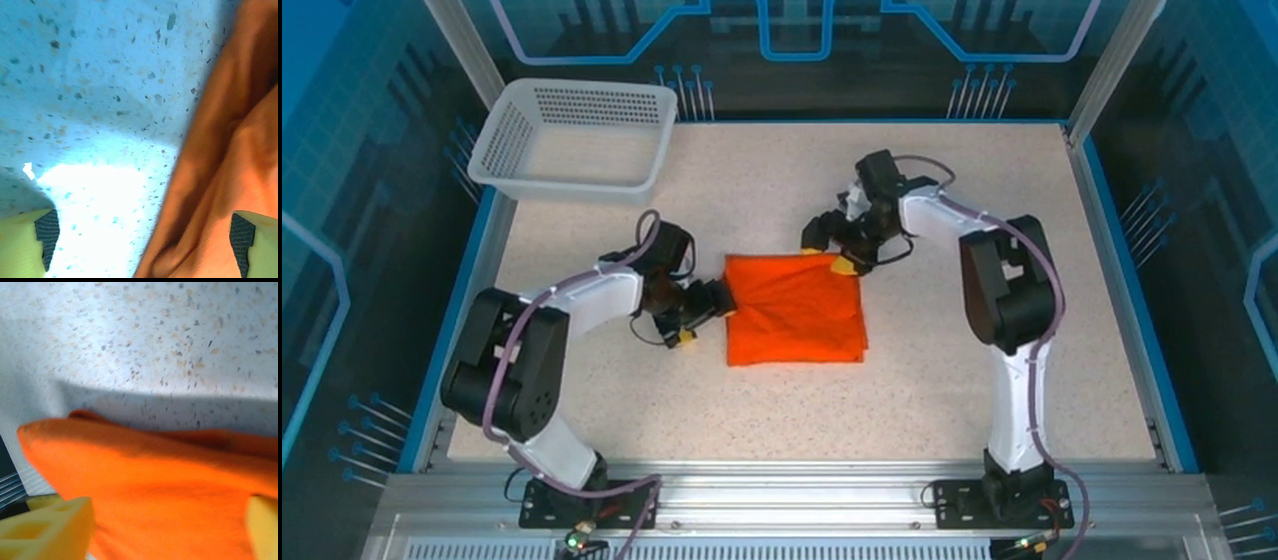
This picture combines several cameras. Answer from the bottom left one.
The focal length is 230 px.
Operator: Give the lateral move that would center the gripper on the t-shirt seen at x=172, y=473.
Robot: right: 0.1cm
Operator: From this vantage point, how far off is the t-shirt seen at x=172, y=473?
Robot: 11.2cm
